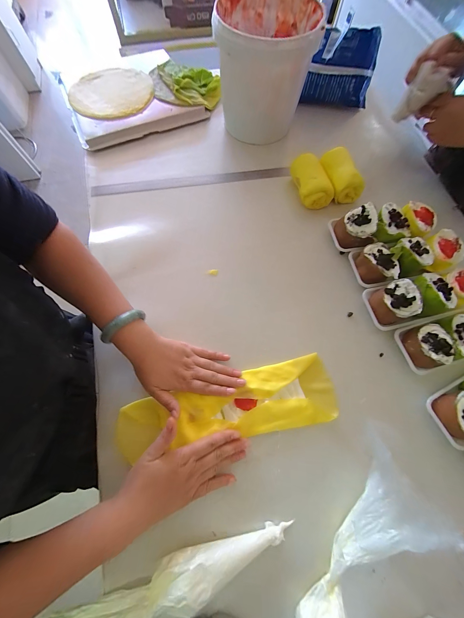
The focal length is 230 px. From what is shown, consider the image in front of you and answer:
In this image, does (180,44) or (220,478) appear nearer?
(220,478)

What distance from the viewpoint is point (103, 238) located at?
0.451m

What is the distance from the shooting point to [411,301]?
373 mm

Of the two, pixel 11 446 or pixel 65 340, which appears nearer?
pixel 11 446

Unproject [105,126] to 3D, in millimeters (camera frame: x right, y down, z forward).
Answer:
(-305, -442, 554)

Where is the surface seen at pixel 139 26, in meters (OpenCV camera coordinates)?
(-0.568, -1.733, 1.409)

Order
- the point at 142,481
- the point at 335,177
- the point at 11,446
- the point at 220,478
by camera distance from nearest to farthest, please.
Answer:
the point at 11,446 < the point at 142,481 < the point at 220,478 < the point at 335,177

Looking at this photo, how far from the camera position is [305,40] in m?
0.393

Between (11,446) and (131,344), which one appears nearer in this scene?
(11,446)

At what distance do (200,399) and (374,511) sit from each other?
0.855 ft

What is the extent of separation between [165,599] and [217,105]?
0.935 m

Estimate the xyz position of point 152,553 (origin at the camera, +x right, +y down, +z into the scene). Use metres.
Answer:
(-0.106, 0.327, 0.307)

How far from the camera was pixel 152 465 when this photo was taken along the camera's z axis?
288 millimetres

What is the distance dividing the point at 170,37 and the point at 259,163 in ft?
4.964

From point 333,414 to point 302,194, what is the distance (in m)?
0.431

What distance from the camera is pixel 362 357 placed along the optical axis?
0.402m

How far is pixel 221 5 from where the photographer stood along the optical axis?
45.3cm

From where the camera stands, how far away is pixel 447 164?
1.683ft

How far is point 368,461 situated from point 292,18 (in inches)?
34.20

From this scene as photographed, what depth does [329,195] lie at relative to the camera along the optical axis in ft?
1.574

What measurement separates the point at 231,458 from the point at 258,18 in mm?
863

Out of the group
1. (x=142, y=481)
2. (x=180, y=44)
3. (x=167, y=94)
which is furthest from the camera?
(x=180, y=44)

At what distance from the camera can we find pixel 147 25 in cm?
136.9
